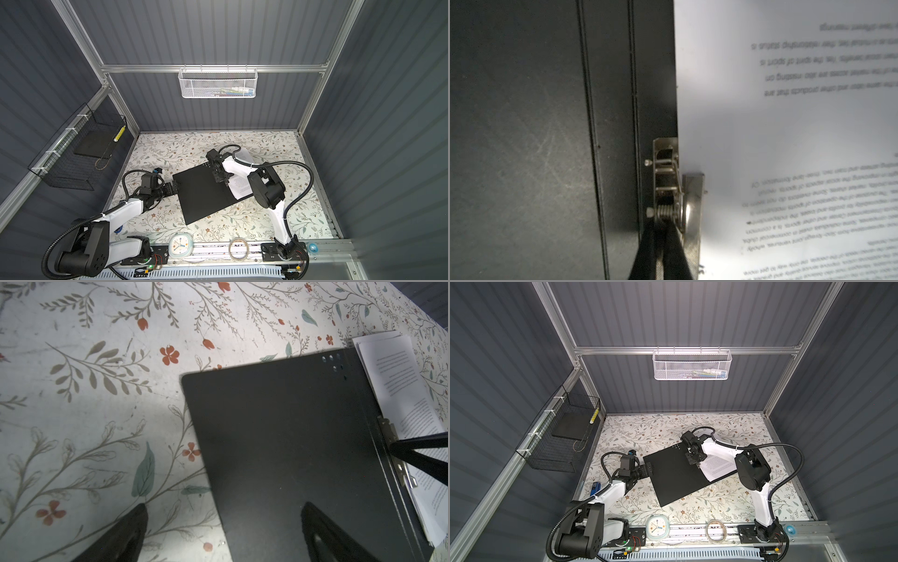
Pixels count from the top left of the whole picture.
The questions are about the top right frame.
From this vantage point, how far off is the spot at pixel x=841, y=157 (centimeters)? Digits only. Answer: 10.3
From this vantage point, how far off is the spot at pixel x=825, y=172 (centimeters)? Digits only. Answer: 10.4
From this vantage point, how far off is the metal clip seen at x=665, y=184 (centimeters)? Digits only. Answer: 9.1
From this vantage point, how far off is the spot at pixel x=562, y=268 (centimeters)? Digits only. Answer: 10.5
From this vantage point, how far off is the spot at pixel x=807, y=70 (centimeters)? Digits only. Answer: 8.5
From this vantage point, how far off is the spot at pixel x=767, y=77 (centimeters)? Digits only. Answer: 8.4
